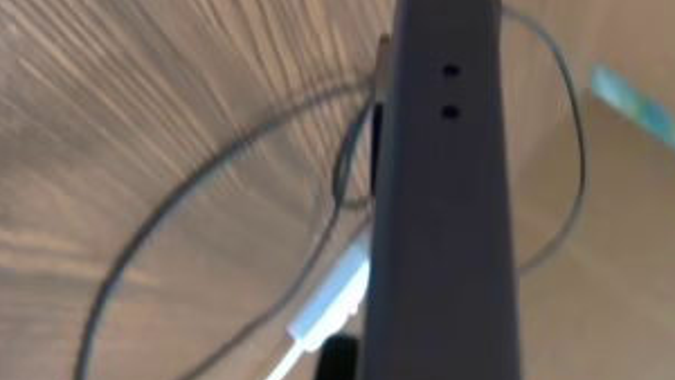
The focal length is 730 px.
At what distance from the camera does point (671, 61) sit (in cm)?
87.3

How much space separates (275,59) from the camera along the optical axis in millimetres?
358

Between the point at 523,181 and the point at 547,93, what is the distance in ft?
0.697

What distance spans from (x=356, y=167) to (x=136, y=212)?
0.698 ft

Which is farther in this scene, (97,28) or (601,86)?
(601,86)

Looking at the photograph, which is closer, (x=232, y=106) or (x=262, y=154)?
(x=232, y=106)

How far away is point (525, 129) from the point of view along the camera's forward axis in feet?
2.970

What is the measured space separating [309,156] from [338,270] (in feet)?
0.713

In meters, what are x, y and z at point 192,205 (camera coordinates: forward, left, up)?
(0.392, 0.076, -0.008)

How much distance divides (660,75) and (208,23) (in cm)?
77.5

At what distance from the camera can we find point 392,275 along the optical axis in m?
0.077

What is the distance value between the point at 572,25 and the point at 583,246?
380 millimetres

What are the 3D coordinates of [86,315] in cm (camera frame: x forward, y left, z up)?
(38.4, 12.8, -6.4)

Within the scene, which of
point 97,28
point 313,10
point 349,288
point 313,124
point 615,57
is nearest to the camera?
point 97,28

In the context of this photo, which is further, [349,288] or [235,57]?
[349,288]

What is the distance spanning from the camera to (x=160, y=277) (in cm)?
41.7

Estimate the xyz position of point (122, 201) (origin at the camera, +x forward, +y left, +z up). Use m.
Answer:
(0.340, 0.097, -0.005)

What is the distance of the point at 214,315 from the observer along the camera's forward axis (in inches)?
20.23

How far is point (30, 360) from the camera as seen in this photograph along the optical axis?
0.370 meters

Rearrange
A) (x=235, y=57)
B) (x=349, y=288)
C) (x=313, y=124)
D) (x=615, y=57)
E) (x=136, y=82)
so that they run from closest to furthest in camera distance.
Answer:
(x=136, y=82) < (x=235, y=57) < (x=313, y=124) < (x=349, y=288) < (x=615, y=57)

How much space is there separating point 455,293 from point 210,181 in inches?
12.74

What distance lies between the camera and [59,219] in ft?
1.026

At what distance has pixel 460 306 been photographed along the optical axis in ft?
0.242
